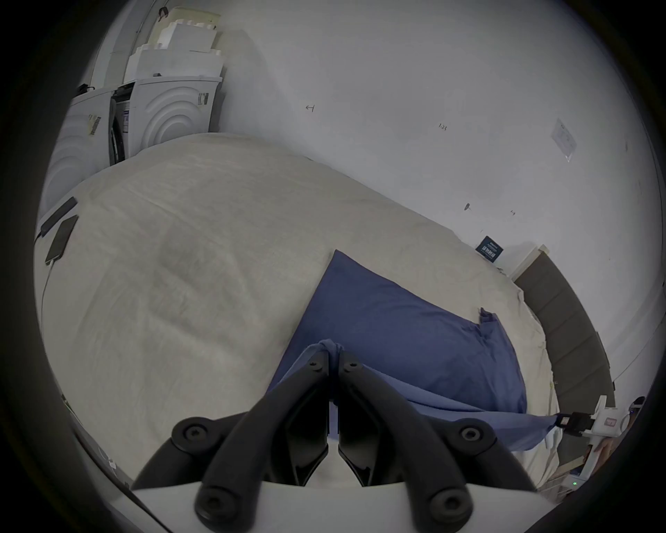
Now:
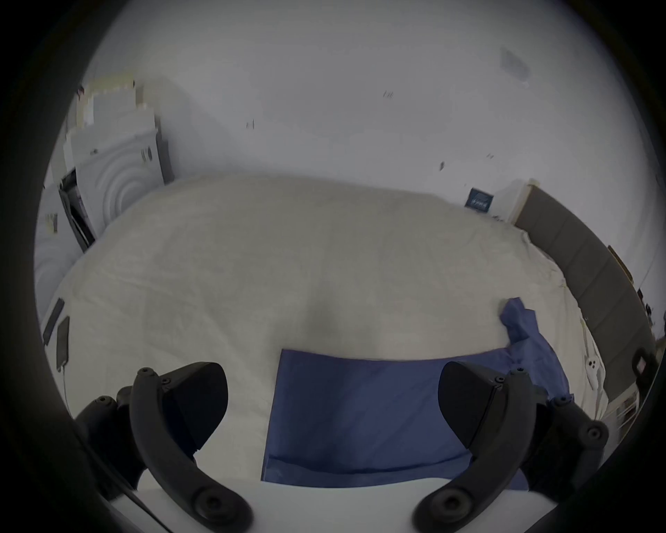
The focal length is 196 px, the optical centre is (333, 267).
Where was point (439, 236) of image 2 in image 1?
[446, 265]
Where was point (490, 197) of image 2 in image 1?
[500, 249]
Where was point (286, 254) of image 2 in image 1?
[315, 232]
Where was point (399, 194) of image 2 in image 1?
[421, 218]
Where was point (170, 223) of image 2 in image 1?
[210, 168]
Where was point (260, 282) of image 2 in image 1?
[287, 246]
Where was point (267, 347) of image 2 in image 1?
[281, 302]
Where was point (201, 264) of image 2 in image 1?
[234, 212]
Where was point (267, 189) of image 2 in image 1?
[307, 172]
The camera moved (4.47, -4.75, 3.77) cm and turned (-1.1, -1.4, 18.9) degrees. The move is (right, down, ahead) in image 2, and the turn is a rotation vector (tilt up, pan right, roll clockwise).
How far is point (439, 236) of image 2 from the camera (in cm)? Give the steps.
In image 1: (446, 265)
Lens distortion: too large to triangulate
Depth ≈ 57.0 cm
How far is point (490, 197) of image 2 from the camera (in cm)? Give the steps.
In image 1: (500, 249)
Lens distortion: too large to triangulate
Depth ≈ 85.7 cm
